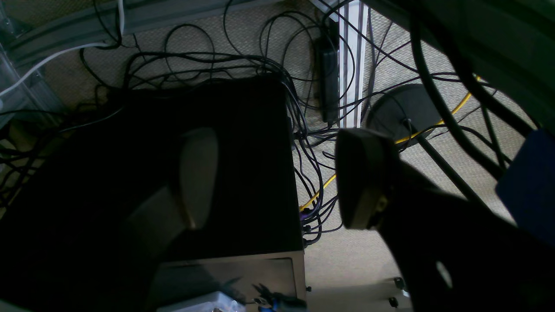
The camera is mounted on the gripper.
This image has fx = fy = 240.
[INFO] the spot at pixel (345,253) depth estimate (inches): 44.0
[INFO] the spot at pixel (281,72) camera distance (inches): 24.8
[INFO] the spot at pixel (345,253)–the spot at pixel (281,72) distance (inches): 35.1
